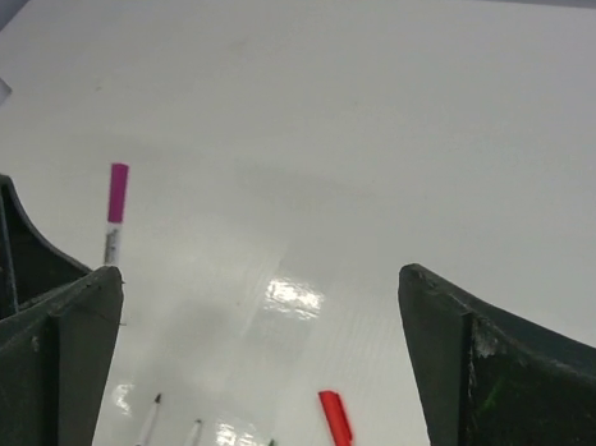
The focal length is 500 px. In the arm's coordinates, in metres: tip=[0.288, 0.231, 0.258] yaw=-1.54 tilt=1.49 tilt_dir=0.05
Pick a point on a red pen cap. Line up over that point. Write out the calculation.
Red pen cap: at (333, 404)
Where the gripper would land: (341, 434)
Gap right in the image ≈ -0.003 m
Gap up in the image ≈ 0.020 m
Image right, in the arm's axes = (cos(yaw), sin(yaw)) = (cos(-1.54), sin(-1.54)) = (0.031, -1.000)
Image up, in the arm's axes = (-sin(yaw), cos(yaw)) = (1.000, 0.031)
Move = gap right × image right + gap up × image up = -0.003 × (0.031, -1.000) + 0.020 × (1.000, 0.031) = (0.020, 0.004) m
Target = tip + move = (0.288, 0.231) + (0.020, 0.004) = (0.308, 0.235) m
Length of the move = √(0.020² + 0.004²) = 0.02040 m
Lined up to begin with (within 0.02 m)? 0.02040 ≥ 0.02, so no
